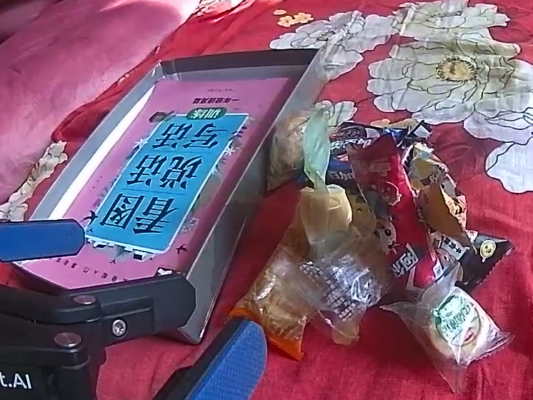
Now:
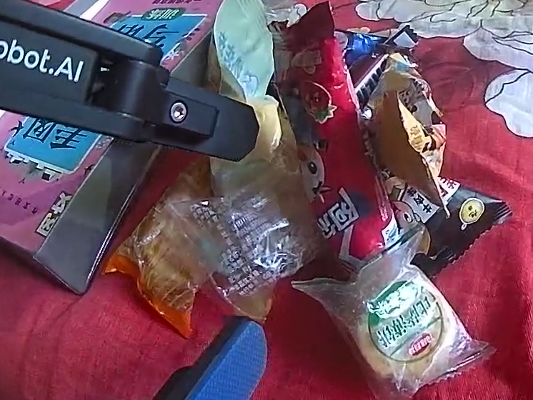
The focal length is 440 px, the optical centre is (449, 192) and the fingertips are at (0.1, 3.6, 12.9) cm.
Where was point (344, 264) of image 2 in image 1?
[410, 292]
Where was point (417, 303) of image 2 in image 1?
[463, 308]
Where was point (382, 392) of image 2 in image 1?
[447, 368]
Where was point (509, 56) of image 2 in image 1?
[498, 133]
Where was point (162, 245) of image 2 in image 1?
[275, 297]
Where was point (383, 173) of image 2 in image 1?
[430, 231]
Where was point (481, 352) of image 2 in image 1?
[506, 338]
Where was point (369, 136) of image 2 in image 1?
[420, 209]
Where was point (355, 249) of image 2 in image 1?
[417, 282]
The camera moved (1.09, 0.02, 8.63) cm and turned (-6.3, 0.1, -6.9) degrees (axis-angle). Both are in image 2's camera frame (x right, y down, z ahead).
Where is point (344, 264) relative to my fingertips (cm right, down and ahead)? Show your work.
Match in image 1: (410, 292)
Lens distortion: small
Corrected for the turn = (410, 292) rotated by (6.3, -0.1, 6.9) degrees = (401, 237)
Parallax in x = 401 - 344 = 57 px
Pixels from centre = 401 - 449 = -48 px
Depth = (focal length * move right - pixels from centre * move ahead) / parallax = (440 * 1.09 - (-48) * 8.63) / 57 = (479.6 - (-414.24)) / 57 = 893.84 / 57 = 15.7 cm
Right of the camera ~ -3.9 cm
Down from the camera ~ 2.7 cm
Offset = (right, down, depth) - fingertips = (-3.9, 2.7, 15.7) - (0.1, 3.6, 12.9) = (-4.0, -0.9, 2.8) cm
Is that point where the fingertips would close? no
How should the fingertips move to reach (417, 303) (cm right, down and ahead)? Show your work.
Match in image 1: (463, 308)
Lens distortion: small
Corrected for the turn = (463, 308) rotated by (6.3, -0.1, 6.9) degrees = (451, 258)
Parallax in y = 258 - 303 = -45 px
Pixels from centre = 258 - 192 = 66 px
Depth = (focal length * move down - pixels from centre * move ahead) / parallax = (440 * 0.02 - 66 * 8.63) / (-45) = (8.8 - 569.58) / (-45) = -560.78 / (-45) = 12.5 cm
Right of the camera = (x - centre x) * depth / focal length = (417 - 449) * 12.5 / 440 = -0.9 cm
Down from the camera = (y - centre y) * depth / focal length = (303 - 192) * 12.5 / 440 = 3.2 cm
Offset = (right, down, depth) - fingertips = (-0.9, 3.2, 12.5) - (0.1, 3.6, 12.9) = (-1.0, -0.4, -0.4) cm
Is that point where the fingertips would close? yes
